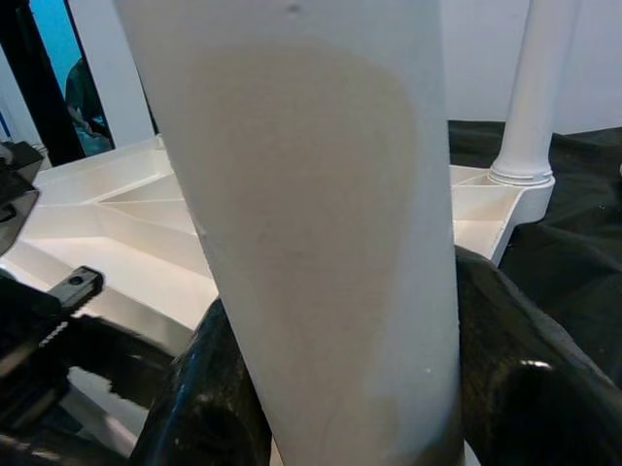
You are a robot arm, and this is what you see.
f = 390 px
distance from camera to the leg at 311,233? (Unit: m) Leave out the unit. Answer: 0.05
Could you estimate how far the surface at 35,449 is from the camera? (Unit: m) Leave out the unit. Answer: 0.12
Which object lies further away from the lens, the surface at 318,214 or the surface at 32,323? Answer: surface at 32,323
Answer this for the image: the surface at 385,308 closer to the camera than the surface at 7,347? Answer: Yes.
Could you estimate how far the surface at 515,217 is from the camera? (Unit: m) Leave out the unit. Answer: 0.37
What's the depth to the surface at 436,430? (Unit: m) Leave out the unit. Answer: 0.06
